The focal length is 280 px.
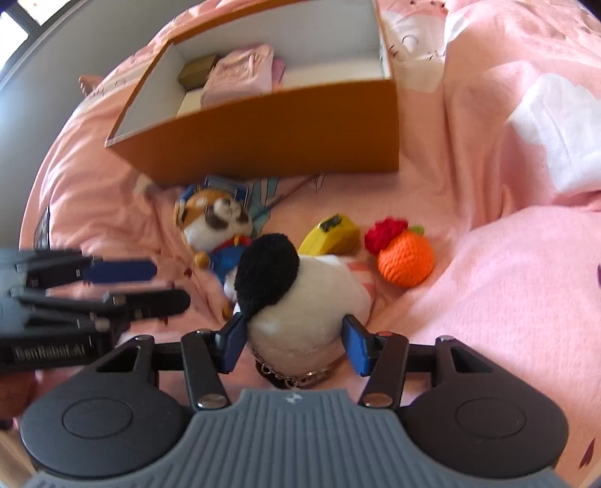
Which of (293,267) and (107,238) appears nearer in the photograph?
(293,267)

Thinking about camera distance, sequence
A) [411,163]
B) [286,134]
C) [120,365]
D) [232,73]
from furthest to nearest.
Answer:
[232,73]
[411,163]
[286,134]
[120,365]

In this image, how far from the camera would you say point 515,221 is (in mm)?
156

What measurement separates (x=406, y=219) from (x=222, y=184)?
19.3 centimetres

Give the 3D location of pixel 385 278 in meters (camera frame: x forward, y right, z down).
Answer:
(0.200, 0.066, 0.019)

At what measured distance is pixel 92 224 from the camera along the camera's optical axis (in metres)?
0.26

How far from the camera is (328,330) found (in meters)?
0.12

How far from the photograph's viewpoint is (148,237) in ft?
0.97

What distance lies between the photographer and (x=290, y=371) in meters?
0.12

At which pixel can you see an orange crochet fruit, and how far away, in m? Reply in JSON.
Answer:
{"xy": [403, 258], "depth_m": 0.184}

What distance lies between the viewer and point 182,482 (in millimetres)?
32

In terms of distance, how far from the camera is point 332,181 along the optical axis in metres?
0.27

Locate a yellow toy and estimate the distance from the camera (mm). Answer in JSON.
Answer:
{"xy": [329, 234], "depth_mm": 203}

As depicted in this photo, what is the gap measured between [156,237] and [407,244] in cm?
26.6

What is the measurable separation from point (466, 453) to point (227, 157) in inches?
10.98

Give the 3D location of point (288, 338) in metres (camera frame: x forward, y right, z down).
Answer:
(0.122, -0.004, 0.038)

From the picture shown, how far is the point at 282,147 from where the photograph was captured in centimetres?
23.9

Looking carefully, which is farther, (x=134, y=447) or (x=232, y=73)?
(x=232, y=73)

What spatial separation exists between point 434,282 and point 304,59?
35.2 centimetres

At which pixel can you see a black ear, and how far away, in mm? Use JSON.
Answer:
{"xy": [268, 272], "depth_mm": 127}
